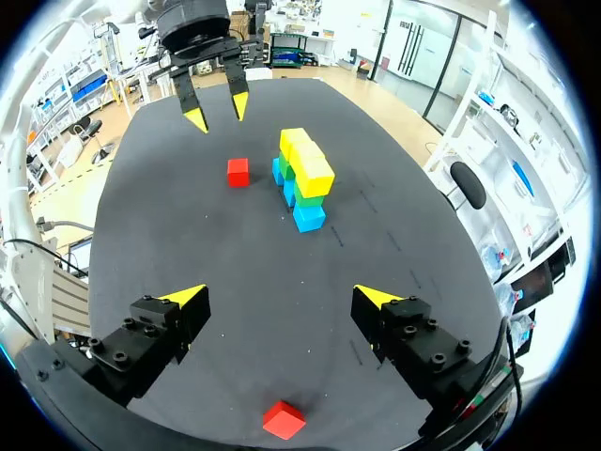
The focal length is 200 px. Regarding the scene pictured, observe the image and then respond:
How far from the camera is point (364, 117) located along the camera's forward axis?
464 millimetres

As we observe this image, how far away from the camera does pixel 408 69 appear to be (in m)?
2.27

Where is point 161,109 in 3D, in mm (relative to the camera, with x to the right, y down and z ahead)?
(-371, -323, 429)

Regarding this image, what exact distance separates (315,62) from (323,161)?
12.415 ft

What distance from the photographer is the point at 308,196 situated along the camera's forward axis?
0.21m

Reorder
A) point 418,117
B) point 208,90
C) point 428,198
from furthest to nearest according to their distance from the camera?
point 418,117, point 208,90, point 428,198

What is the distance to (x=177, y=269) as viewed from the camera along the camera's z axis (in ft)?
0.69

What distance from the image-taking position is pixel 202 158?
32.0 centimetres

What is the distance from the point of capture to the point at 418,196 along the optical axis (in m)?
0.32

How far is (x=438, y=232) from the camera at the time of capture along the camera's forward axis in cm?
28.0

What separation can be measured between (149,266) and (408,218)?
15.56 inches

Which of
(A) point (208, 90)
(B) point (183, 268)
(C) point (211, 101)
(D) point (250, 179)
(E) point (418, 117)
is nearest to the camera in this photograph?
(B) point (183, 268)

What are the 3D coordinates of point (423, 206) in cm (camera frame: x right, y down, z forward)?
(25.1, -2.5, 30.9)

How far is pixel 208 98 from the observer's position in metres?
0.46

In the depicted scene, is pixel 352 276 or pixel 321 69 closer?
pixel 352 276

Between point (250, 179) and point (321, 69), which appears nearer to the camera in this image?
point (250, 179)

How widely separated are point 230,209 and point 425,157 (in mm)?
2102

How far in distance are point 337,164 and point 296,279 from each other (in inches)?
8.61

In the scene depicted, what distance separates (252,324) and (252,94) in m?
0.56

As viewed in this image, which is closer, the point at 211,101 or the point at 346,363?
the point at 346,363

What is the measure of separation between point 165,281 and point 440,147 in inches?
64.96

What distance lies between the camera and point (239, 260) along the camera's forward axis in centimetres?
22.8

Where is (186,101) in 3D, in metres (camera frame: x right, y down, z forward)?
(-0.119, -0.138, 0.179)
